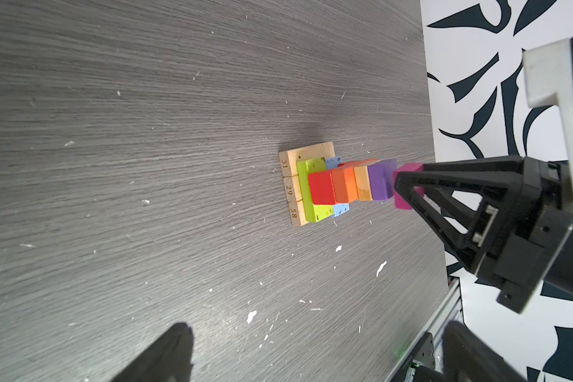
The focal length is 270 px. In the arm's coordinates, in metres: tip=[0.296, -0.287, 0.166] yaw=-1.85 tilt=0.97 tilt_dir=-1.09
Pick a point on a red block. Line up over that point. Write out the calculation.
Red block: at (322, 184)
Going straight down, the gripper lands at: (157, 280)
Error right in the picture: about 0.123 m
Error up in the picture: about 0.072 m
Picture right, in the arm's axes = (cos(yaw), sin(yaw)) = (cos(-1.85), sin(-1.85)) = (-0.276, -0.961)
Picture up, in the arm's axes = (-sin(yaw), cos(yaw)) = (0.961, -0.276)
Move = error right * picture right + error up * picture up = 0.123 * (-0.276, -0.961) + 0.072 * (0.961, -0.276) = (0.035, -0.138) m
Goal = tip + move = (0.296, -0.287) + (0.035, -0.138) = (0.331, -0.425) m
Distance to move = sqrt(0.035^2 + (-0.138)^2) = 0.142 m
Already lined up (within 0.02 m)? 0.142 >= 0.02, so no
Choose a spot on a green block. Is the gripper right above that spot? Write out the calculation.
Green block: at (316, 212)
Going straight down, the gripper lands at: (157, 280)
Error right in the picture: about 0.136 m
Error up in the picture: about 0.047 m
Picture right, in the arm's axes = (cos(yaw), sin(yaw)) = (cos(-1.85), sin(-1.85)) = (-0.276, -0.961)
Picture up, in the arm's axes = (-sin(yaw), cos(yaw)) = (0.961, -0.276)
Move = error right * picture right + error up * picture up = 0.136 * (-0.276, -0.961) + 0.047 * (0.961, -0.276) = (0.008, -0.144) m
Goal = tip + move = (0.296, -0.287) + (0.008, -0.144) = (0.304, -0.431) m
Distance to move = sqrt(0.008^2 + (-0.144)^2) = 0.144 m
Lined up (within 0.02 m)? 0.144 >= 0.02, so no
